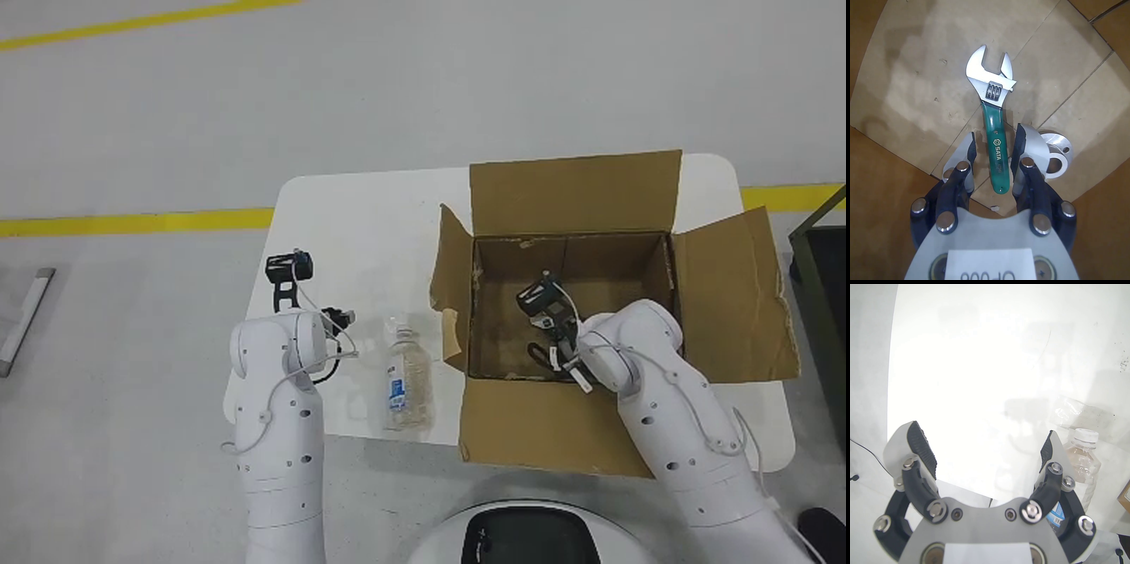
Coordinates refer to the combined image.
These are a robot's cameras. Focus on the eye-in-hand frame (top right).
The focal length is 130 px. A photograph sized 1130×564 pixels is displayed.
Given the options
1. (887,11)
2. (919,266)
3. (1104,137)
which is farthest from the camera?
(1104,137)

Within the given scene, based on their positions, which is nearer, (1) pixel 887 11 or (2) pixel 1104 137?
(1) pixel 887 11

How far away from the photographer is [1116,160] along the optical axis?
0.13 metres

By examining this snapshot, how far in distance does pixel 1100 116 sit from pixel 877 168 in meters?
0.23

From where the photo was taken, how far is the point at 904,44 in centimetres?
10.2

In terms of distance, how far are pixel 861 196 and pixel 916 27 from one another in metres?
0.15

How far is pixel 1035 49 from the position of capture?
9.6cm

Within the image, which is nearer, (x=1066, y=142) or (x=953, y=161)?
(x=953, y=161)

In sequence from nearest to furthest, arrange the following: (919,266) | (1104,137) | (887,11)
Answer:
(919,266), (887,11), (1104,137)

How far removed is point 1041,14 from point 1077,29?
0.03 meters

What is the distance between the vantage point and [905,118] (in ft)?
0.43

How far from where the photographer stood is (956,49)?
101 mm

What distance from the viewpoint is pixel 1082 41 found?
0.09 meters

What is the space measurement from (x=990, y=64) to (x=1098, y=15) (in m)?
0.09

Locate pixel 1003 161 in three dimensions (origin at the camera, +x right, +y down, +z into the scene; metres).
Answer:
(0.011, 0.020, 0.119)

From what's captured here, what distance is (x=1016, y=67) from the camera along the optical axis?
0.10m

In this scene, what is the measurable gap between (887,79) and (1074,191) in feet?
0.77

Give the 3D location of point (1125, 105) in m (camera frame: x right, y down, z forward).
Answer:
(0.130, -0.033, 0.105)

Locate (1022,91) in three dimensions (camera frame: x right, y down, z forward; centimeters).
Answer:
(2.8, -4.4, 11.0)

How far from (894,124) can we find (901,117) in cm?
1.1

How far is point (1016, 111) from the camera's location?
11.8cm

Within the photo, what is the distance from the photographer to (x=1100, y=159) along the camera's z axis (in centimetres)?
13.0
